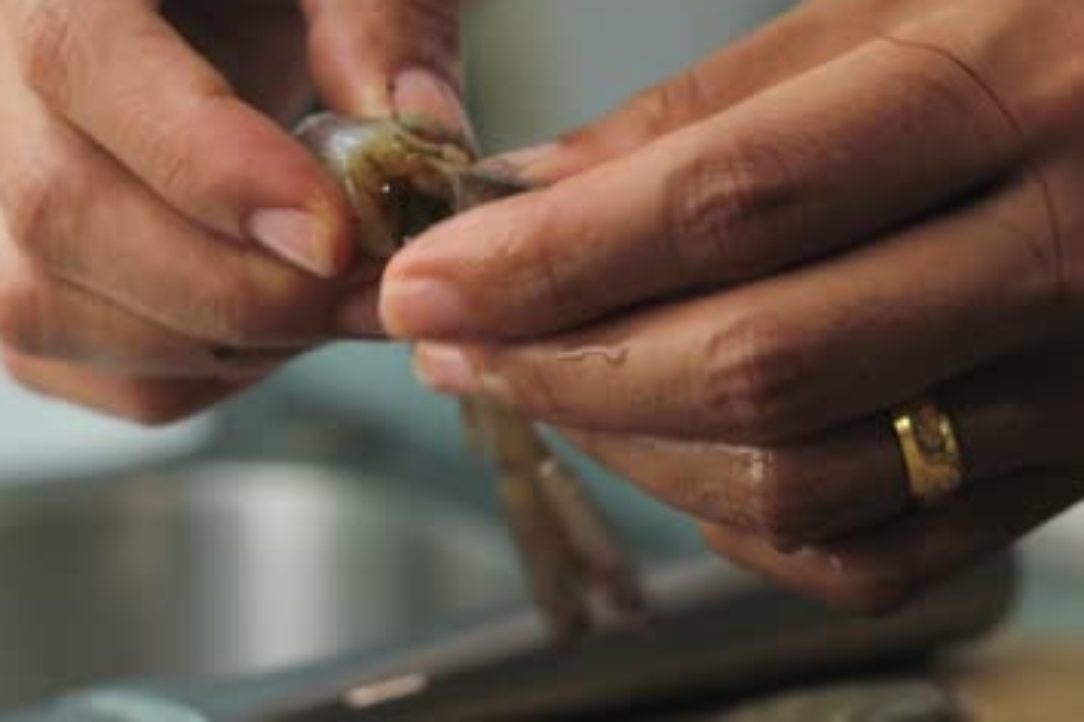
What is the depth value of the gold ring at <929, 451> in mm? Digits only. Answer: 463
